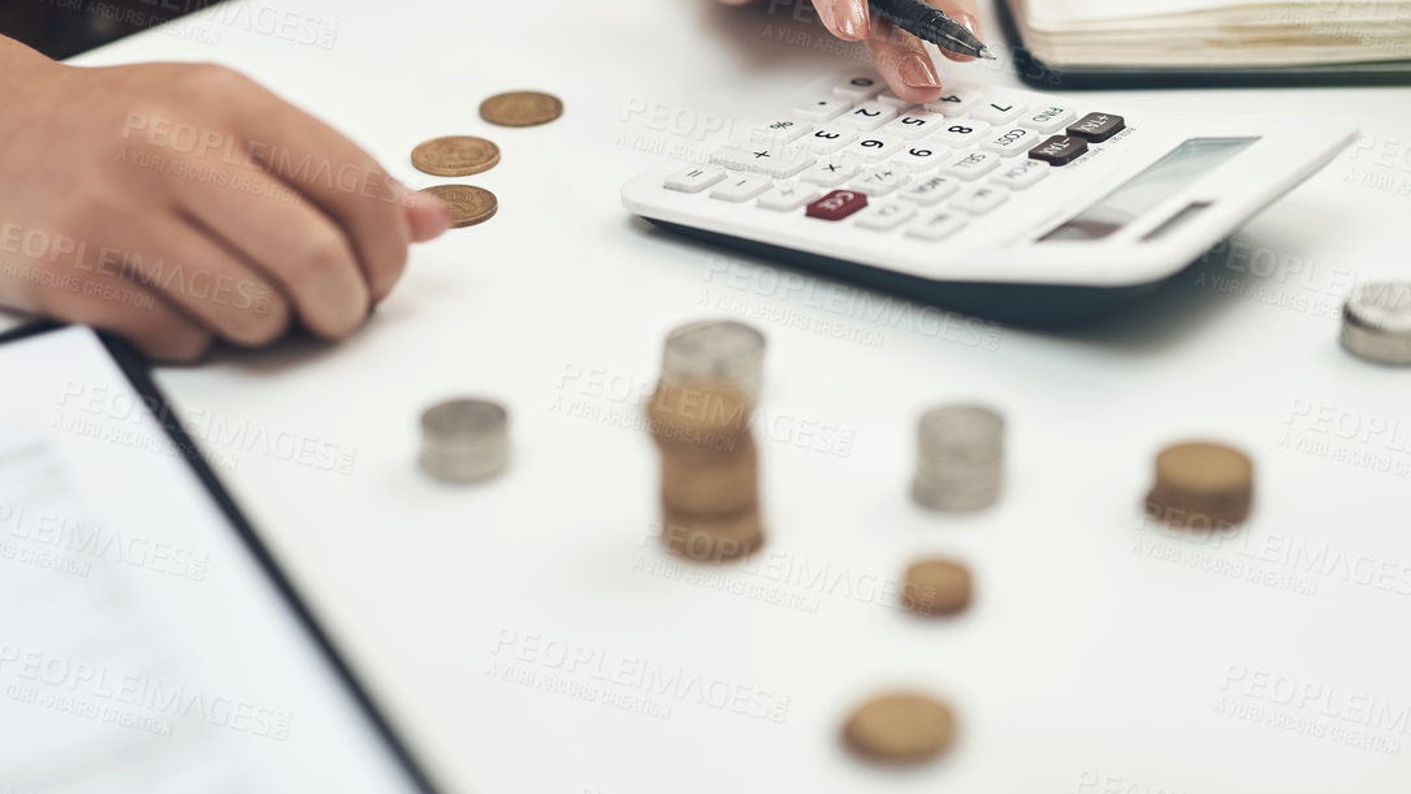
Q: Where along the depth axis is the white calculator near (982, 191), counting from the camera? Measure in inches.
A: 19
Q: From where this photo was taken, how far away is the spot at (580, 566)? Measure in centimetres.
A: 42
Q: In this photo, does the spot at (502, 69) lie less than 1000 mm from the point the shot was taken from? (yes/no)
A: Yes.
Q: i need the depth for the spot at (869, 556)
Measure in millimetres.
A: 419
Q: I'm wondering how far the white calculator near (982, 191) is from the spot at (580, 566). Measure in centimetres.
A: 13
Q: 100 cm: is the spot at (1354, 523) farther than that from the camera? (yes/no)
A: No.
